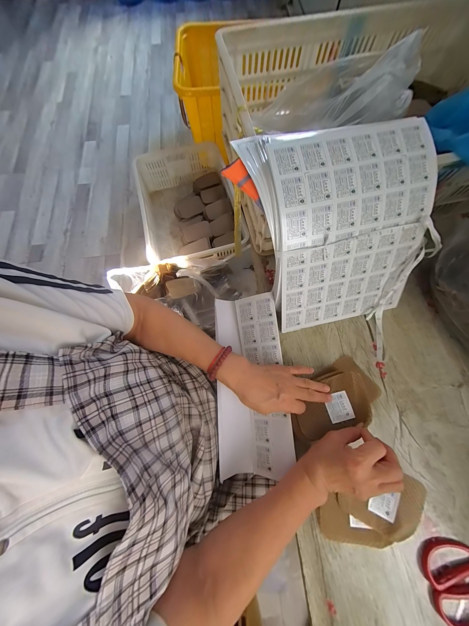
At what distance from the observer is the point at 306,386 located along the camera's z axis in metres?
0.359

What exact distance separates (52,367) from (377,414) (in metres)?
0.493

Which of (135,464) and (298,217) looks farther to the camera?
(298,217)

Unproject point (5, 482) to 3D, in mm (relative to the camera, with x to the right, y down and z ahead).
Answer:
(-146, 107, 138)

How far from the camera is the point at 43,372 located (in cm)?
16.8

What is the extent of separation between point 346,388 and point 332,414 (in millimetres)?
51

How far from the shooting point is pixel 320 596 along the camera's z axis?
0.332 m

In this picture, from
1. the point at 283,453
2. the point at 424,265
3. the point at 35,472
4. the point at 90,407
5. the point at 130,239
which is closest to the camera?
the point at 35,472

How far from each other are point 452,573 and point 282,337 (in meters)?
0.443

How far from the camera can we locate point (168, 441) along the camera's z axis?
257 millimetres

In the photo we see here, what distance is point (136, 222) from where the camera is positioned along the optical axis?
124.4 centimetres

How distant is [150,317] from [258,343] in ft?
0.666

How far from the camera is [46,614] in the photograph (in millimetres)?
147

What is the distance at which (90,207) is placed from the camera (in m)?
1.331

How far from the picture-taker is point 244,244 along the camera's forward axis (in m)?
0.956

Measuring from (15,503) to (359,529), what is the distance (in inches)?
18.12

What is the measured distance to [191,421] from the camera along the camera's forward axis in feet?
1.111

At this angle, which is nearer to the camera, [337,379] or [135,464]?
[135,464]

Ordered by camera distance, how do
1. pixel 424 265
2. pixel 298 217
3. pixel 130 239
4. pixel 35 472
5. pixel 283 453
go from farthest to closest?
1. pixel 130 239
2. pixel 424 265
3. pixel 283 453
4. pixel 298 217
5. pixel 35 472

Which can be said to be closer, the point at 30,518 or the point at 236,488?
the point at 30,518

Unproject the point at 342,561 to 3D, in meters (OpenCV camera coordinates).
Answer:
(0.171, 0.393, 0.343)

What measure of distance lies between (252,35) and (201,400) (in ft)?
2.492

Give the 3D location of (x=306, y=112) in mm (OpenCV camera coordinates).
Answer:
(180, -495, 537)
